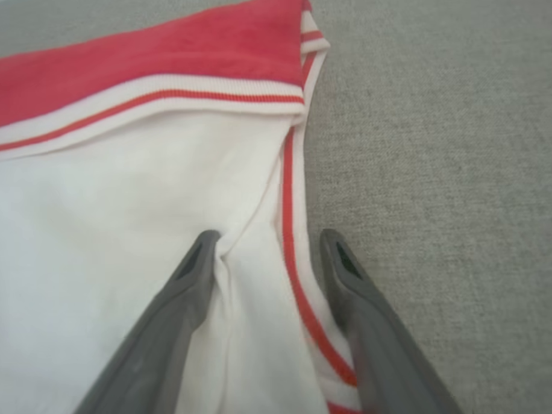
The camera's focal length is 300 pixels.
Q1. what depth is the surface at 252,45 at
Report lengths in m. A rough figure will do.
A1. 0.11 meters

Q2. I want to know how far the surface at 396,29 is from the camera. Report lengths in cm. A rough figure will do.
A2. 14 centimeters

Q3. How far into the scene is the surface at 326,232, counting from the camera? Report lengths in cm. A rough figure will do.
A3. 9 centimeters

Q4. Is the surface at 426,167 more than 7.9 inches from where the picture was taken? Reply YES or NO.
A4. NO

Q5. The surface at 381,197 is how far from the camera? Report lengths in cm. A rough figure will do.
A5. 9 centimeters

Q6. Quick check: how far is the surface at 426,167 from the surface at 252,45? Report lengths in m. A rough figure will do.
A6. 0.07 meters

